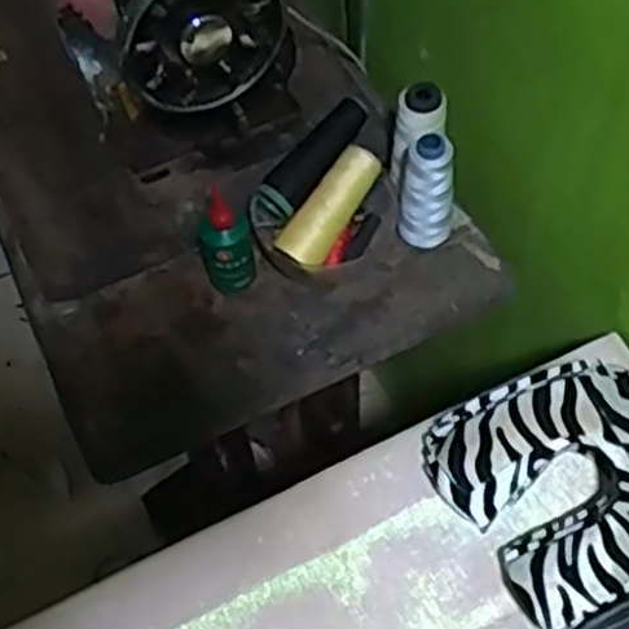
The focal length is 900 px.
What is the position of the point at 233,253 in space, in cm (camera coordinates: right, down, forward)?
(-6.6, -5.0, 73.4)

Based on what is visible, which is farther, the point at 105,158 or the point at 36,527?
the point at 36,527

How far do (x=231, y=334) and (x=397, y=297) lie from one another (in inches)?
5.81

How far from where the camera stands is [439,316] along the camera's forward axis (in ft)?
2.585

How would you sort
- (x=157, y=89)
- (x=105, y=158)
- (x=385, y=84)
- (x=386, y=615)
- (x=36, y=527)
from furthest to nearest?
1. (x=36, y=527)
2. (x=385, y=84)
3. (x=105, y=158)
4. (x=157, y=89)
5. (x=386, y=615)

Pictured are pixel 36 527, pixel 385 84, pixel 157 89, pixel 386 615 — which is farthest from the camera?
pixel 36 527

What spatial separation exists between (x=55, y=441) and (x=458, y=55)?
4.200ft

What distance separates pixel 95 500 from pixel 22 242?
3.776ft

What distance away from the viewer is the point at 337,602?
63.0 cm

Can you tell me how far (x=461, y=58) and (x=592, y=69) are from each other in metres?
0.190

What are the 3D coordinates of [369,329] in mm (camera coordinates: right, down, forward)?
(46, 13, 756)

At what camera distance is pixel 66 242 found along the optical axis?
2.714ft

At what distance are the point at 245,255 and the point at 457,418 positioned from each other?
0.734 ft

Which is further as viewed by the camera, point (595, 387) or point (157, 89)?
point (157, 89)

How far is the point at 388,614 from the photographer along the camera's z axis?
0.628 meters

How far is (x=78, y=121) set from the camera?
0.895 metres

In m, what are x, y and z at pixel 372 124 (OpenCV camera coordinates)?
(0.057, -0.188, 0.891)

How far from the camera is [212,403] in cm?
75.2

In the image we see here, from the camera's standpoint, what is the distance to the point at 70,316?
31.42 inches

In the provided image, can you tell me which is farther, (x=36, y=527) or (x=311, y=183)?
(x=36, y=527)

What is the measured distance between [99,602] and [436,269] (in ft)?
1.300

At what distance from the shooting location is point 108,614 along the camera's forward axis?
0.661 metres

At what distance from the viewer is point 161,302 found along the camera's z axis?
0.783 metres
